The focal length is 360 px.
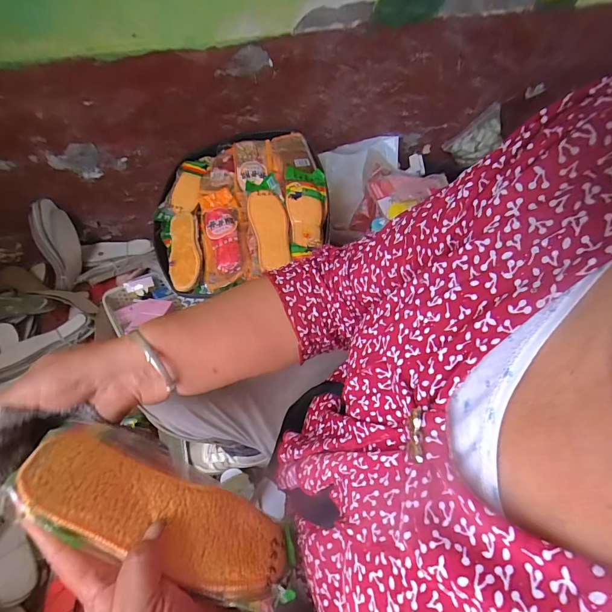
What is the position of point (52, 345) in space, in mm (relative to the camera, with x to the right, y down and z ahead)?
(-629, 98, 906)

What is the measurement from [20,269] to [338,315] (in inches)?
43.45

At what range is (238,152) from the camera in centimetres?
83.4

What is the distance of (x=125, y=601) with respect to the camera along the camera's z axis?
21.6 cm

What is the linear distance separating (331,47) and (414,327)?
3.069ft

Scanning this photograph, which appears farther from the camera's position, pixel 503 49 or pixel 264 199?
pixel 503 49

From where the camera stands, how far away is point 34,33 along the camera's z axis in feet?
2.59

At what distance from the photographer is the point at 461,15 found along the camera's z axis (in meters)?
0.97

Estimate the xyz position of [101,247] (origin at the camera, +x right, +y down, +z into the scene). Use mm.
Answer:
(-619, -176, 1106)

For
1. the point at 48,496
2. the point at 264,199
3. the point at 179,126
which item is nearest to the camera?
the point at 48,496

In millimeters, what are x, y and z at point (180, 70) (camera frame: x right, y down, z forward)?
(-292, -546, 847)

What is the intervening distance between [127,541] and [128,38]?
96.1 cm

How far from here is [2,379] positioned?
0.85m

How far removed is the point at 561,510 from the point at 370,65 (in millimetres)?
1103

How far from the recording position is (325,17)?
856 mm

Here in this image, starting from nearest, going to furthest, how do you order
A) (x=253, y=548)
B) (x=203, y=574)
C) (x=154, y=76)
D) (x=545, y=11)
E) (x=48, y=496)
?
(x=48, y=496) → (x=203, y=574) → (x=253, y=548) → (x=154, y=76) → (x=545, y=11)

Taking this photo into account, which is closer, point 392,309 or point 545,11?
point 392,309

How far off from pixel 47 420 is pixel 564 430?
0.33m

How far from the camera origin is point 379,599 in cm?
20.2

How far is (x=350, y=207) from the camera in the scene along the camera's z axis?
1.08m

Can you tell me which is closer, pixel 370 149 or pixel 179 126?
pixel 179 126

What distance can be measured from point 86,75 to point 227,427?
0.81 m

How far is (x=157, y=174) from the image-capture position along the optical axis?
1.03 meters
